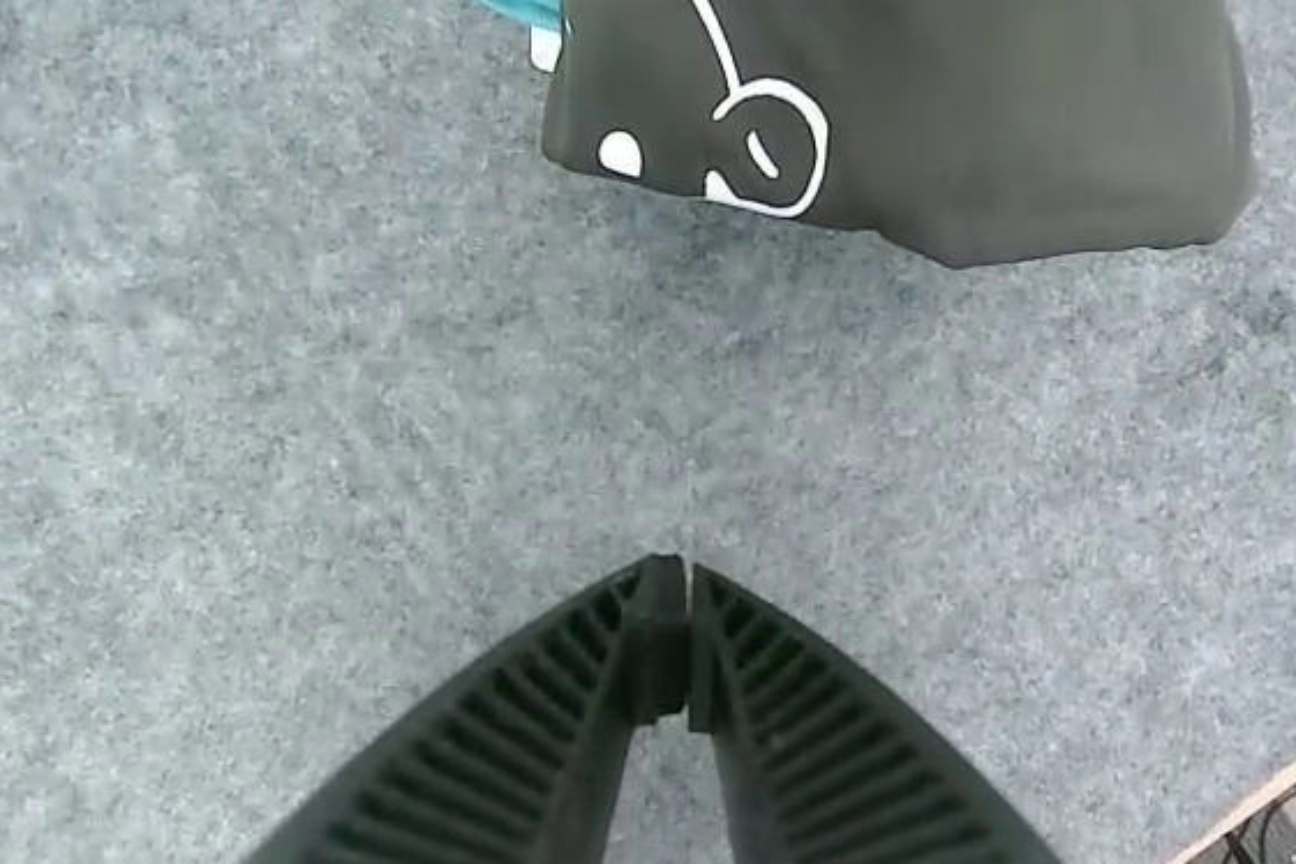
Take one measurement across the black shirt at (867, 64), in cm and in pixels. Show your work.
Actual size ≈ 13.9 cm
Opposite edges: (557, 64), (1239, 64)
Size in the image = 1239 - 557 = 682 px
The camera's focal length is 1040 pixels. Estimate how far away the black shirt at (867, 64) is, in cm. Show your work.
Distance from the camera = focal length × actual size / size in the image = 1040 × 13.9 / 682 = 21.2 cm
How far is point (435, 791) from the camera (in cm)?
9.0
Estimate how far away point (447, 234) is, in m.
0.26
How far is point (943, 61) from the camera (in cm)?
20.9
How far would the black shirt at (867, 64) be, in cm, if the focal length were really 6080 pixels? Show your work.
Distance from the camera = focal length × actual size / size in the image = 6080 × 13.9 / 682 = 123.9 cm
